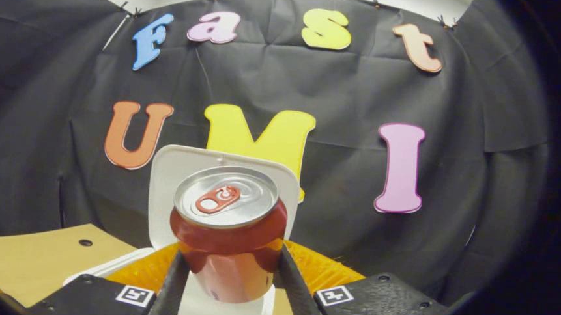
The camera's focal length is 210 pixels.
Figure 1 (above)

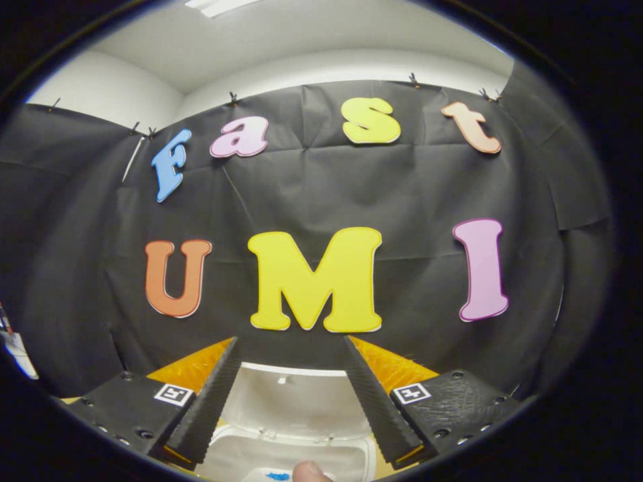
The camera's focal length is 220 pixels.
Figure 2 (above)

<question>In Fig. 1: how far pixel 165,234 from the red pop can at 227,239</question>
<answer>23.5 centimetres</answer>
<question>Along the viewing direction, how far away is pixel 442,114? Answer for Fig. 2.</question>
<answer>53.5 centimetres</answer>
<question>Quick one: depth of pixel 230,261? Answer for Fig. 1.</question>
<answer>9.1 centimetres</answer>
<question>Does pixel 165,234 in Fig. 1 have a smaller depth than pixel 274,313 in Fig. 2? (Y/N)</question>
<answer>Y</answer>
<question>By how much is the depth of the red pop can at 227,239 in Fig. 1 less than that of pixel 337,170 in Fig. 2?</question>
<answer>50.8 centimetres</answer>
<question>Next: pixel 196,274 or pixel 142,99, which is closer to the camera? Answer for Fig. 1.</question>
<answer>Pixel 196,274</answer>
